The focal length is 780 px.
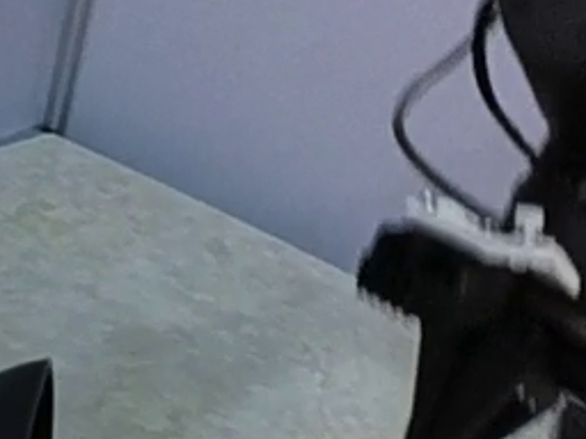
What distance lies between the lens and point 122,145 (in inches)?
40.72

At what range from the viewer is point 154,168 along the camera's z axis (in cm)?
102.5

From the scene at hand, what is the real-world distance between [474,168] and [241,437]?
44.9 cm

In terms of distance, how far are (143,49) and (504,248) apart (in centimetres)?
82.5

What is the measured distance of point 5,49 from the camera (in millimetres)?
899

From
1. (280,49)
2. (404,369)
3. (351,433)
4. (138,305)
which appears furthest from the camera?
(280,49)

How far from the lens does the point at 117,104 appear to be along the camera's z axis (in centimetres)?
101.9

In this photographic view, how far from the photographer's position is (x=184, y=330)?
2.202ft

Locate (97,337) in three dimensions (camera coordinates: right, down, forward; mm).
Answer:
(-159, 96, 617)

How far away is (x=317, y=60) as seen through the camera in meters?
0.906

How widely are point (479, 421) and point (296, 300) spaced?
512mm

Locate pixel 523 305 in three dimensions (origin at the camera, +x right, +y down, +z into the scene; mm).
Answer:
(84, 29, 276)

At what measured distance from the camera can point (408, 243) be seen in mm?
230

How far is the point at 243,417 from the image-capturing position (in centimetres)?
58.8

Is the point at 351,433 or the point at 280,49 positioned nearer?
the point at 351,433

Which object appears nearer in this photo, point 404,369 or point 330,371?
point 330,371

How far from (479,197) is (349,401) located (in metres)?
0.327

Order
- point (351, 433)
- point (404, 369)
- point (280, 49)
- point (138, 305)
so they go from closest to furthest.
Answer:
1. point (351, 433)
2. point (138, 305)
3. point (404, 369)
4. point (280, 49)

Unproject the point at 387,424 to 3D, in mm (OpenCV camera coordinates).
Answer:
(84, 171, 649)

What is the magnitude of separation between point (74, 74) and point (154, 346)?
535 millimetres

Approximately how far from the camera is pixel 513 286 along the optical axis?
0.904 ft

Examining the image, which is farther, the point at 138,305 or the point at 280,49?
the point at 280,49

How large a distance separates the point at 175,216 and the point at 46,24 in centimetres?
32.1
